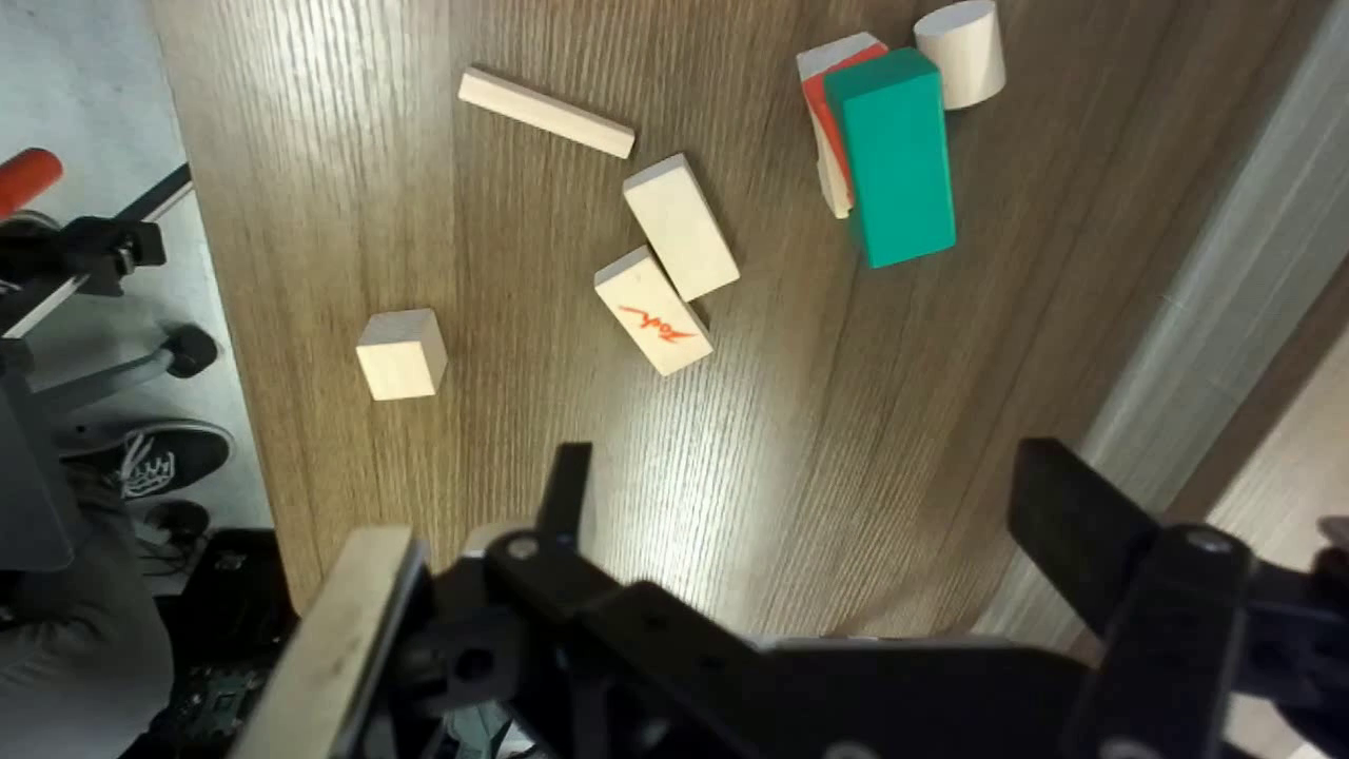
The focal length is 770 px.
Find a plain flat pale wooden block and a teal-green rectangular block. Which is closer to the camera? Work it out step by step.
Plain flat pale wooden block: pixel (682, 230), depth ≈ 33.6 cm
Teal-green rectangular block: pixel (904, 169), depth ≈ 24.6 cm
Comparison: 24.6 < 33.6
Answer: teal-green rectangular block
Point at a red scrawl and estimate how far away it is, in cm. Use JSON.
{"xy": [648, 320], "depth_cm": 36.3}
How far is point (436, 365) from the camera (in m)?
0.36
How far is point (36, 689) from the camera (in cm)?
74.0
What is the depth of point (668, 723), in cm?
8.1
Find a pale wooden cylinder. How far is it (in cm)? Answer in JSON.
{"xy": [962, 59], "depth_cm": 28.7}
